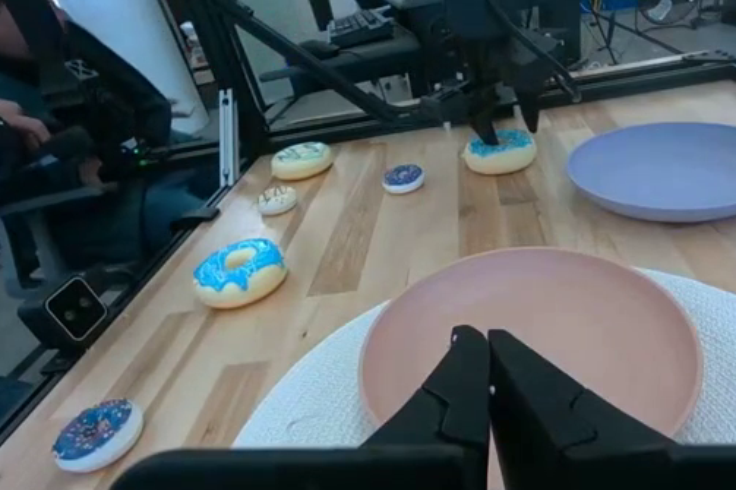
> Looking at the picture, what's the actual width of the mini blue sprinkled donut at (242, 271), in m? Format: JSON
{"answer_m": 0.077}
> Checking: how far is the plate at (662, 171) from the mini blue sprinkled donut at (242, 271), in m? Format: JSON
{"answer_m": 0.413}
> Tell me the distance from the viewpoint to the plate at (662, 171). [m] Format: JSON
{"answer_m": 0.475}
